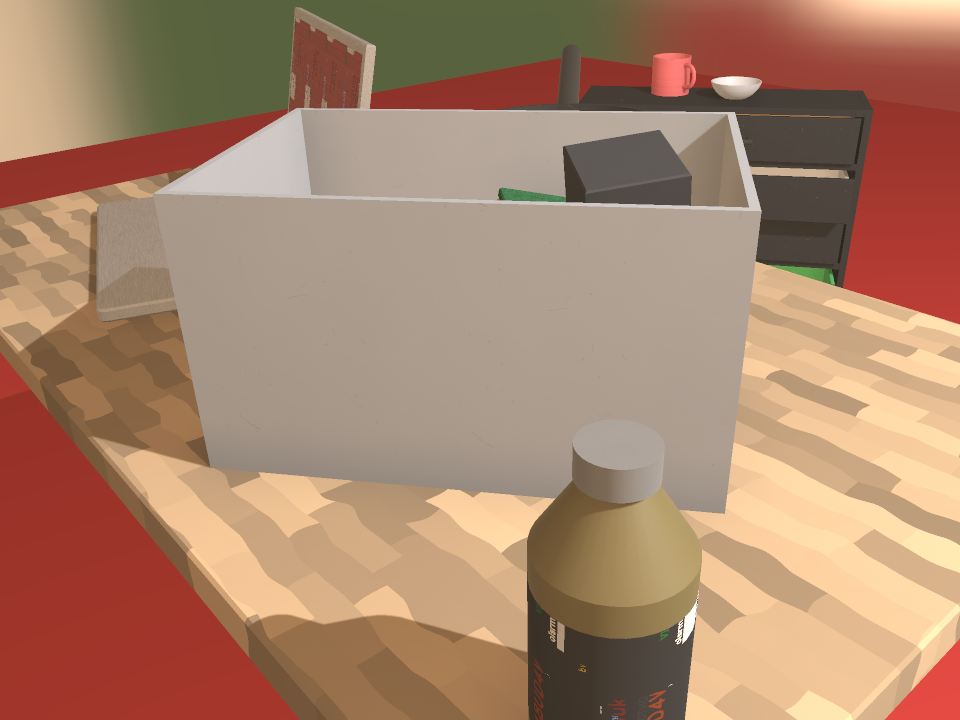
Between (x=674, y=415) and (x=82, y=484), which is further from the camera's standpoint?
(x=82, y=484)

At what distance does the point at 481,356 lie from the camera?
1.514 ft

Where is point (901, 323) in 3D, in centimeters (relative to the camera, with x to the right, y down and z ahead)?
(32.1, -2.8, 67.5)

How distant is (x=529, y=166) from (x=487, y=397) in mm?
207

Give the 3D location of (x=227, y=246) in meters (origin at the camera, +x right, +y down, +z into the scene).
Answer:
(-0.131, -0.059, 0.460)

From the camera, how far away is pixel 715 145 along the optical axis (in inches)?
22.79

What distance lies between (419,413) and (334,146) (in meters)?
0.24

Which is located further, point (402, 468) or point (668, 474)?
point (402, 468)

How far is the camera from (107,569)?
1638 millimetres

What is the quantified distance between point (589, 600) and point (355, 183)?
0.43 meters

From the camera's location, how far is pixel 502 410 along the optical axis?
18.68 inches

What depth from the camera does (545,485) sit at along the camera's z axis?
49.2 centimetres

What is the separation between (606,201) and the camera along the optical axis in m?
0.44

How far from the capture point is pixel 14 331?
714 mm

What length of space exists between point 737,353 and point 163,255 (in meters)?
0.58

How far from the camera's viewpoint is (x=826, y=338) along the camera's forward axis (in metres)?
0.66

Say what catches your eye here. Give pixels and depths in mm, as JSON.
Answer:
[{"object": "bottle", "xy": [612, 586], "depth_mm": 285}]
